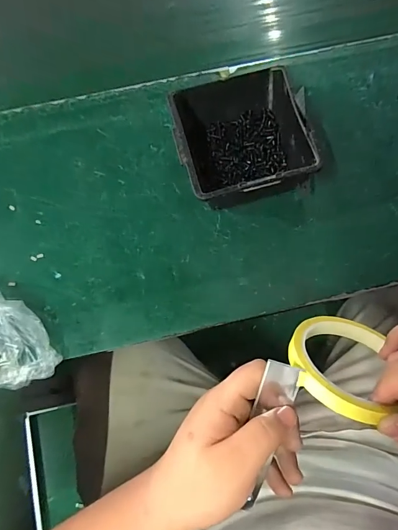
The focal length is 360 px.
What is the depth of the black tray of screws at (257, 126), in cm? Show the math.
Edges: (179, 157), (307, 120)
Physical size ≈ 13.1 cm
Apparent size = √((307 − 179)² + (157 − 120)²) = 133 px
Distance = focal length × physical size / apparent size = 360 × 13.1 / 133 = 35.5 cm
